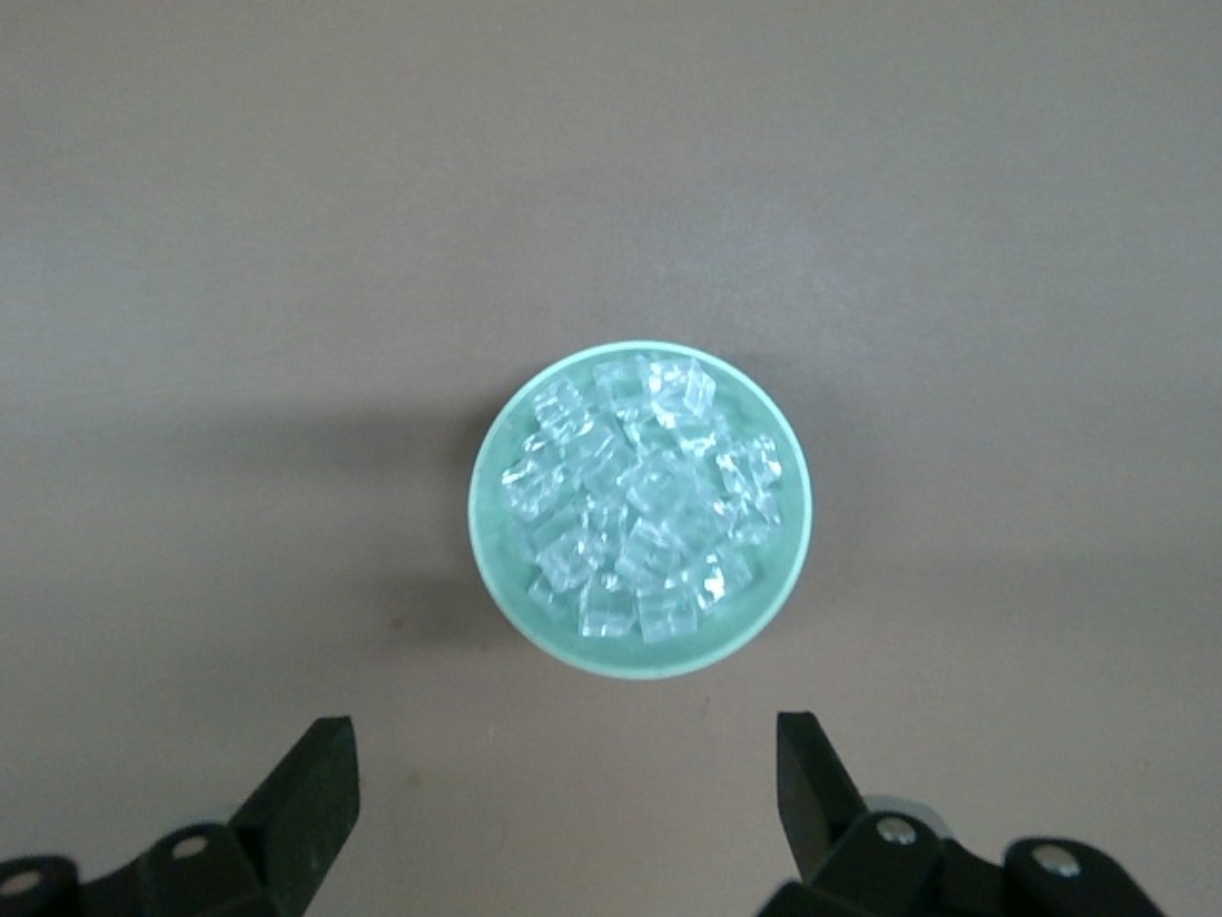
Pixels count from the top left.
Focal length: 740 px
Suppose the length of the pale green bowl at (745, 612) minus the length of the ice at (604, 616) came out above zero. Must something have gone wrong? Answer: no
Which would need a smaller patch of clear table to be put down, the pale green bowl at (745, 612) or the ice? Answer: the ice
